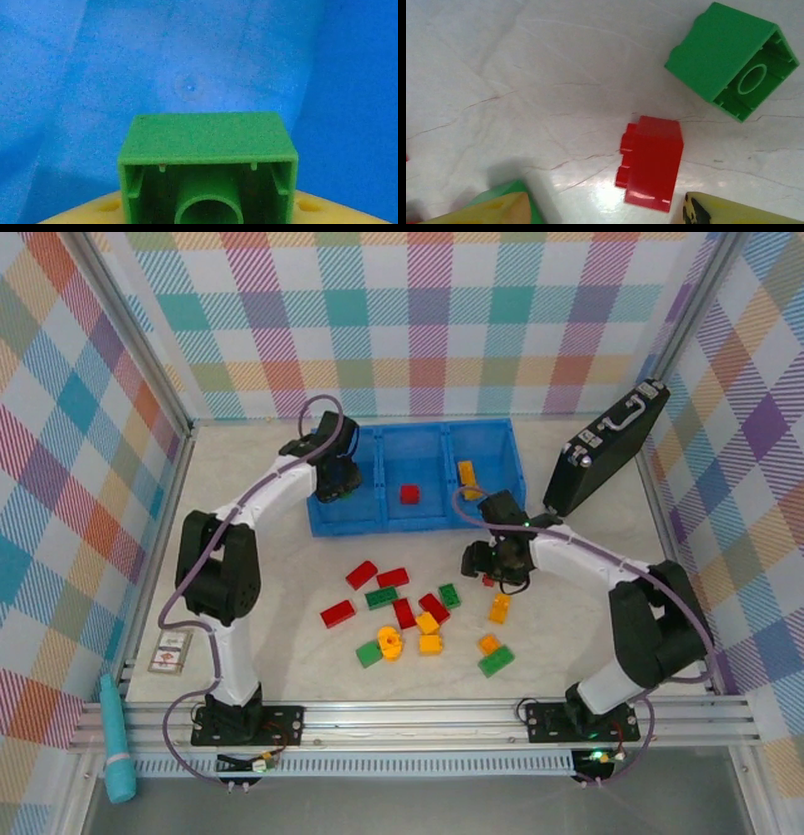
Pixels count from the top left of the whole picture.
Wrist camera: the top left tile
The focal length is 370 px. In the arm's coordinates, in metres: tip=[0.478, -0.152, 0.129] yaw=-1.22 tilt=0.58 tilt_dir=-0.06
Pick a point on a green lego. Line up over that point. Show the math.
Green lego: pixel (208, 154)
Where the gripper would land: (209, 209)
Offset right in the image: about -0.007 m
Offset up in the image: about 0.018 m
Image right, in the arm's axes = (cos(yaw), sin(yaw)) = (cos(-1.22), sin(-1.22)) = (0.344, -0.939)
Image up, in the arm's axes = (-sin(yaw), cos(yaw)) = (0.939, 0.344)
Move = offset right * image right + offset up * image up = -0.007 * (0.344, -0.939) + 0.018 * (0.939, 0.344) = (0.014, 0.013) m
New position = tip + move = (0.478, -0.152) + (0.014, 0.013) = (0.492, -0.139) m
Distance to move = sqrt(0.014^2 + 0.013^2) = 0.019 m
Lined up before the move (within 0.02 m)? 0.019 < 0.02, so yes
